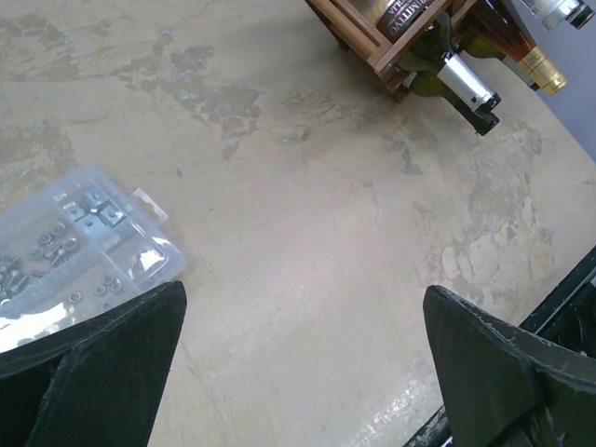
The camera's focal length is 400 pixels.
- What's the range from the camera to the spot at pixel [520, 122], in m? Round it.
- In this image, the depth of the spot at pixel [520, 122] is roughly 0.65 meters.
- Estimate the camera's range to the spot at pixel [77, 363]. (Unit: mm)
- From the lens, the spot at pixel [77, 363] is about 86 millimeters away.
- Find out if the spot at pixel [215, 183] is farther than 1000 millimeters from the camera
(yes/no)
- No
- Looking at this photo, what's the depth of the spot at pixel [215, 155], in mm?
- Looking through the camera, the spot at pixel [215, 155] is about 474 millimeters away.
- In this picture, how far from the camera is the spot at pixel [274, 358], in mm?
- From the viewpoint of this photo, the spot at pixel [274, 358] is 400 millimeters away.
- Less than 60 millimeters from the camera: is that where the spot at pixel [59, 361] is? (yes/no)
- No
